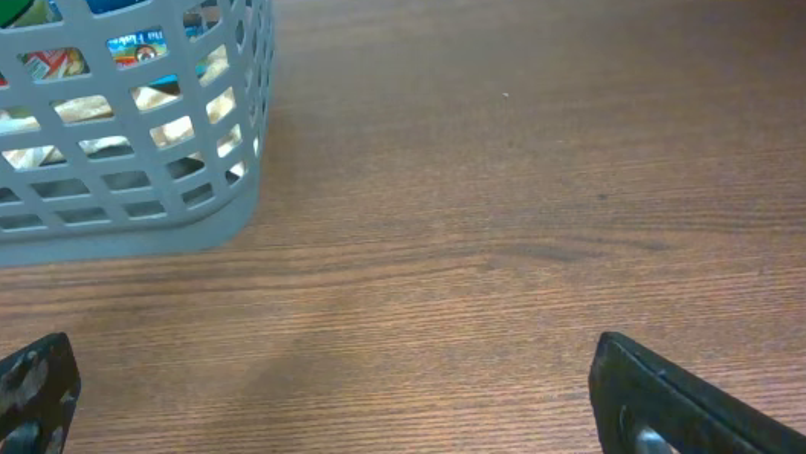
Operator: What horizontal-and-vertical displacement aligns the gripper with the basket seen at (64, 34)?
(a) left 4.0 in, then up 1.7 in
(b) right 4.0 in, then up 1.7 in
(c) left 4.0 in, then down 1.7 in
(d) right 4.0 in, then down 1.7 in
Robot: a
Operator: How far ahead along the tool axis is the basket seen at (64, 34) from the TCP?
(a) 47.0 in
(b) 21.5 in
(c) 4.5 in
(d) 9.8 in
Robot: c
